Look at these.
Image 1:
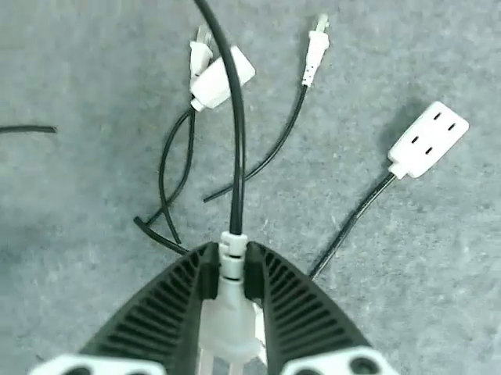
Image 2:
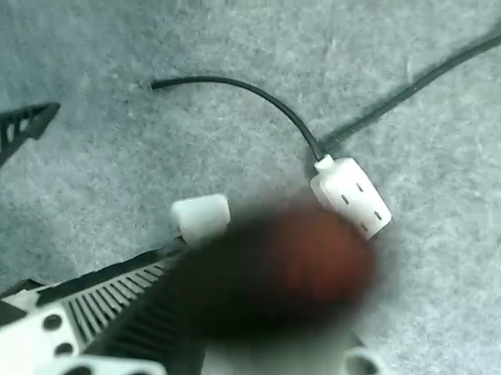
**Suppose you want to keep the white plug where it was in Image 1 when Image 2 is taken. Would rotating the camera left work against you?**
no

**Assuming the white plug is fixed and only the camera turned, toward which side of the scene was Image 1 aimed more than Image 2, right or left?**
left

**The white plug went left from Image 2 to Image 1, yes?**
no

